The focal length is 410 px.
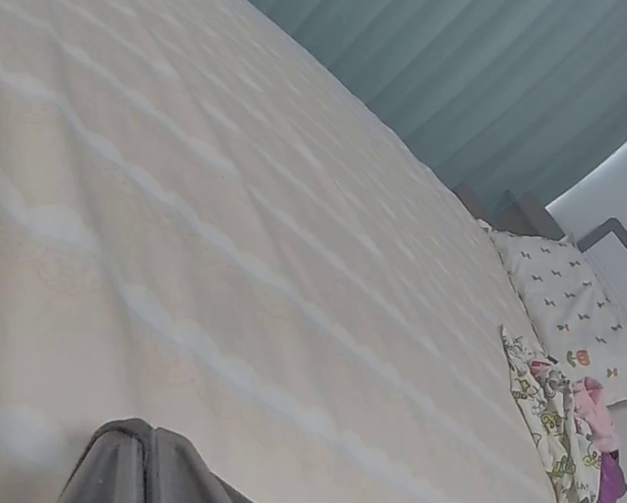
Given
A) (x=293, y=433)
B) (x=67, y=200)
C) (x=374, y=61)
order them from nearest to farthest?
1. (x=67, y=200)
2. (x=293, y=433)
3. (x=374, y=61)

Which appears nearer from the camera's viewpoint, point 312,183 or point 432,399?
point 432,399

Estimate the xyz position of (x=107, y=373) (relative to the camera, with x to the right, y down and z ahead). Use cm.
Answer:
(-7.0, 4.5, 13.1)

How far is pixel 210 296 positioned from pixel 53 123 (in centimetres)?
12.3

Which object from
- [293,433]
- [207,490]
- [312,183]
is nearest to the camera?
[207,490]

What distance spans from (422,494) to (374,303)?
154mm

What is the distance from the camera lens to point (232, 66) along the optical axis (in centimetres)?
46.7

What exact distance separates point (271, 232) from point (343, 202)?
0.18 m

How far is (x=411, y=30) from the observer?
1425mm

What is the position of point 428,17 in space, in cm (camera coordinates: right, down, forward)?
(45.9, -80.1, 140.0)

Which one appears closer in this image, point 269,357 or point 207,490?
point 207,490

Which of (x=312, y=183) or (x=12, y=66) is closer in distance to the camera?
(x=12, y=66)

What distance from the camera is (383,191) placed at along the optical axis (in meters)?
0.64

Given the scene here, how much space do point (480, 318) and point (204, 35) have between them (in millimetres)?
593

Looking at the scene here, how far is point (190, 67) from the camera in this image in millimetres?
367

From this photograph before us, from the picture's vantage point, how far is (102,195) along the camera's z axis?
0.18 m

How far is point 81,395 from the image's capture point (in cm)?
11.9

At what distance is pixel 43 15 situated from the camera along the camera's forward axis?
0.741 ft

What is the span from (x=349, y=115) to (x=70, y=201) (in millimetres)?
767

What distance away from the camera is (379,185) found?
64.9 cm

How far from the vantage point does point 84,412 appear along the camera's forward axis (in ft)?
0.38

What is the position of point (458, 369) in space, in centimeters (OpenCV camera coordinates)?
(15.9, 12.3, 45.5)

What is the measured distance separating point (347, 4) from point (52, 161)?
4.782 feet
